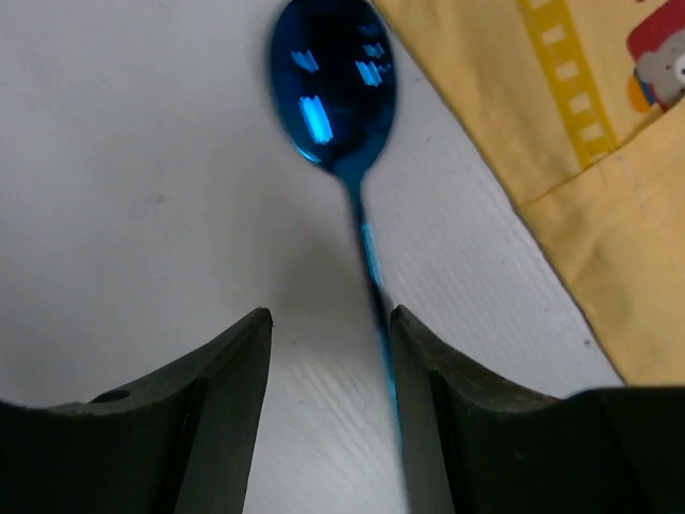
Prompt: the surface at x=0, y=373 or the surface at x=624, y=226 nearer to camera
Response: The surface at x=624, y=226

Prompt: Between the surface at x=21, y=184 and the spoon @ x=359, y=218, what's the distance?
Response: 5in

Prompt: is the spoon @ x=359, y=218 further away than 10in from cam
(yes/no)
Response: No

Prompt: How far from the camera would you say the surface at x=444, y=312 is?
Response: 6in

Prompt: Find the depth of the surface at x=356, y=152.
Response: 5in

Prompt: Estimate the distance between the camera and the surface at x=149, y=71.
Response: 5in

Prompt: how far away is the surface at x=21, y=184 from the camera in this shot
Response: 6in

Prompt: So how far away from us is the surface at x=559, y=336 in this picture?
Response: 6in

